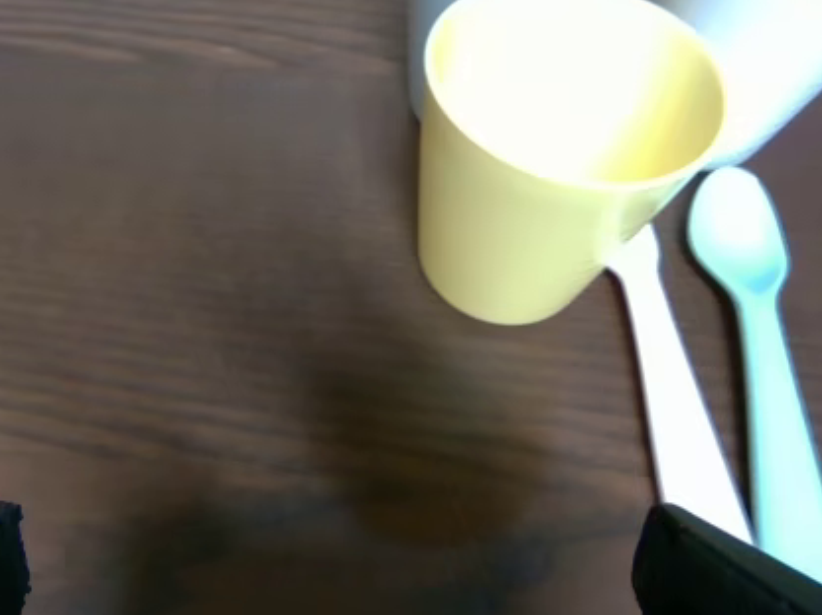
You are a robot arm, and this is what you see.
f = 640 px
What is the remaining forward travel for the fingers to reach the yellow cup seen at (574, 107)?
Around 139 mm to go.
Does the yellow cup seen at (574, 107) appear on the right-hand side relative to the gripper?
yes
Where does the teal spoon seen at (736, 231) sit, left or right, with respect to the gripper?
Right, that's it.
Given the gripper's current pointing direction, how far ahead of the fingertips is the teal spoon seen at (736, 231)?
148 mm ahead.
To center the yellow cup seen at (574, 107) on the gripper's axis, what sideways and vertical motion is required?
Shift 81 mm to the right and 42 mm up.
